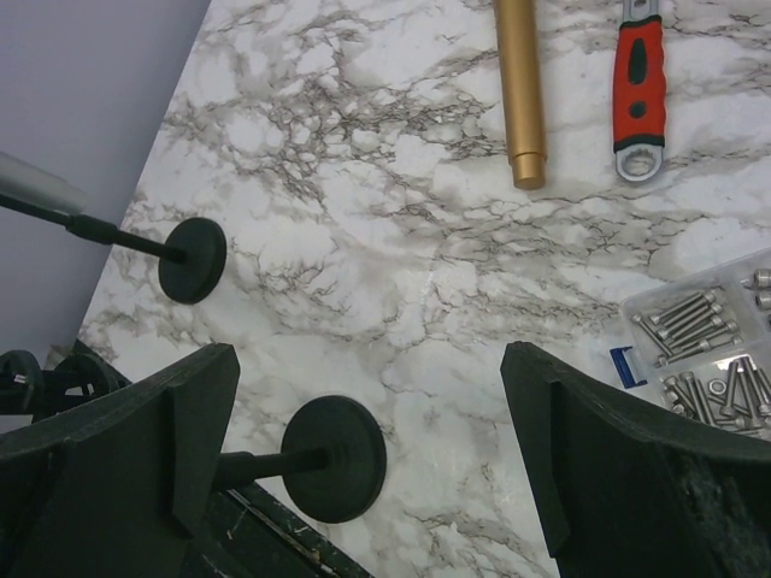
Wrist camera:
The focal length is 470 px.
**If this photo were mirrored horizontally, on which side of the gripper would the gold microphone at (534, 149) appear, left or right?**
Left.

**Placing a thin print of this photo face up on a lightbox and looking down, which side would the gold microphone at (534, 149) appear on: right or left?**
Right.

